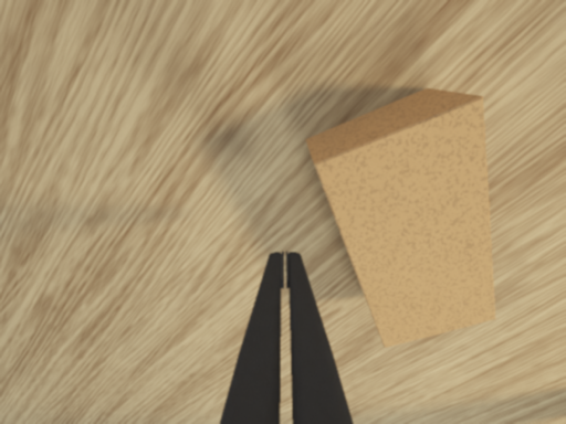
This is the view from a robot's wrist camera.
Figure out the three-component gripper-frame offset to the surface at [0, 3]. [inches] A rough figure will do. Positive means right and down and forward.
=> -5, -5, 2
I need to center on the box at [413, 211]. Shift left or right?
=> right
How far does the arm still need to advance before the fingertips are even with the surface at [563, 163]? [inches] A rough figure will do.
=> 2
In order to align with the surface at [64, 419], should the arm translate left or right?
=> left
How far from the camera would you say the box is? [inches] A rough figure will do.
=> 5
